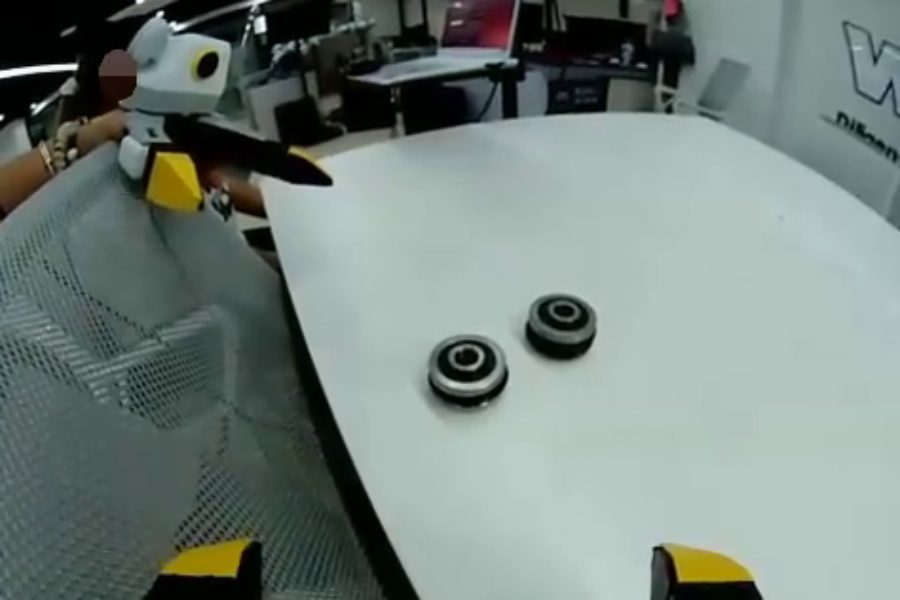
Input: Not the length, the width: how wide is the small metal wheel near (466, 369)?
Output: approximately 4.0 cm
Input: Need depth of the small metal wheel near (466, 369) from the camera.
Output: approximately 20.8 cm
